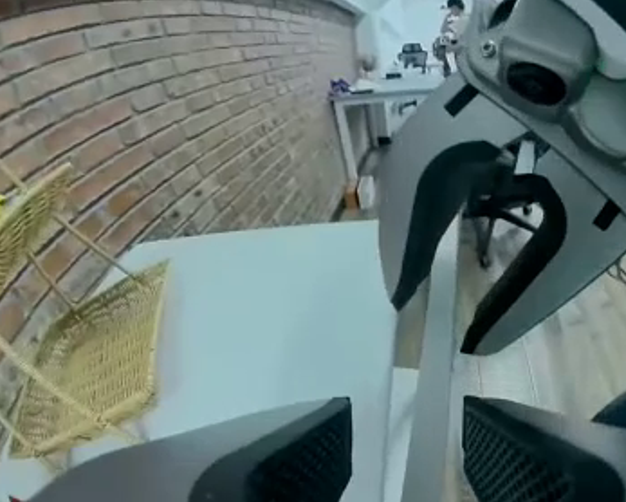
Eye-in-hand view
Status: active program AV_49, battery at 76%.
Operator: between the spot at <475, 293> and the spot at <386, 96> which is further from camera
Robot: the spot at <386, 96>
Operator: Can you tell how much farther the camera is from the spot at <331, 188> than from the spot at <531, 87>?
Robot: 1724 mm
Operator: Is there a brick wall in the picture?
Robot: Yes, a brick wall runs along the left side.
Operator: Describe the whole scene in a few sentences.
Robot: A white table stands beside a brick wall, with a woven wicker rack or basket on its left side. Gripper jaws with dark pads reach in from the bottom, and another grey and black gripper shows at the upper right. In the background there is another desk, a chair and a person in a bright room.
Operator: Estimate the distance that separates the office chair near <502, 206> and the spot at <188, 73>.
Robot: 1488 mm
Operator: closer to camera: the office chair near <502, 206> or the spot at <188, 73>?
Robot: the spot at <188, 73>
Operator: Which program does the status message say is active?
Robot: The active program is AV_49.
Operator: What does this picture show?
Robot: It shows a robot gripper's view of a white table with a woven basket-like rack on it, next to a brick wall in a room with desks.
